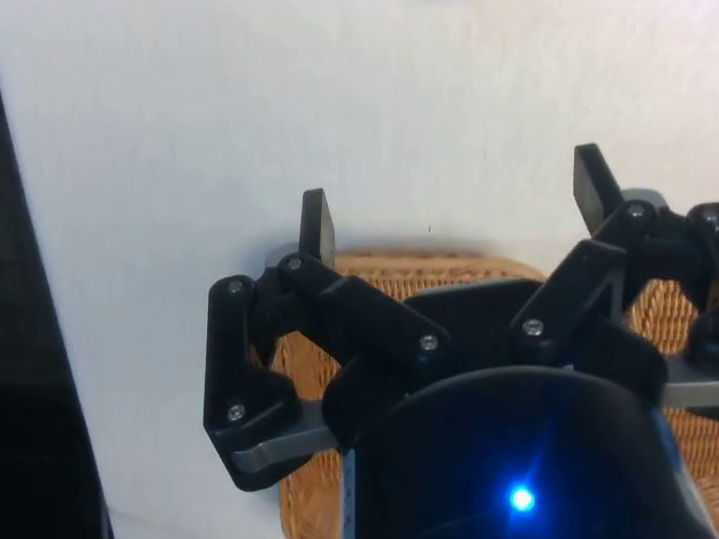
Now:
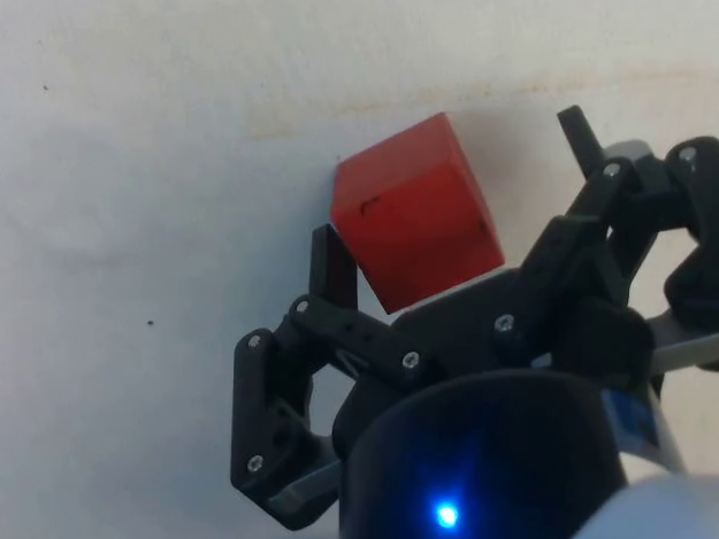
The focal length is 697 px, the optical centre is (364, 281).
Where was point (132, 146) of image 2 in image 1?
out of view
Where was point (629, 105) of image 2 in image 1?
out of view
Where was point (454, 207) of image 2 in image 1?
out of view
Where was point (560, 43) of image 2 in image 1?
out of view
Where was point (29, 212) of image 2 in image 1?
out of view
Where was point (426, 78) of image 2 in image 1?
out of view
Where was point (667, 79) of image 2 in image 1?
out of view
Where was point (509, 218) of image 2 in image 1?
out of view
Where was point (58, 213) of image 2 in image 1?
out of view
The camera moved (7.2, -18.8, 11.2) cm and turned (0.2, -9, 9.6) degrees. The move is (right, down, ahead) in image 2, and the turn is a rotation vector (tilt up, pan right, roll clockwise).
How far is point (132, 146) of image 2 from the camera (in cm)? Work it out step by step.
Same point in image 1: out of view, so can't triangulate
Estimated depth ≈ 29.0 cm
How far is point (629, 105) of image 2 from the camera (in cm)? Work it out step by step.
Same point in image 1: out of view, so can't triangulate
Estimated depth ≈ 27.8 cm
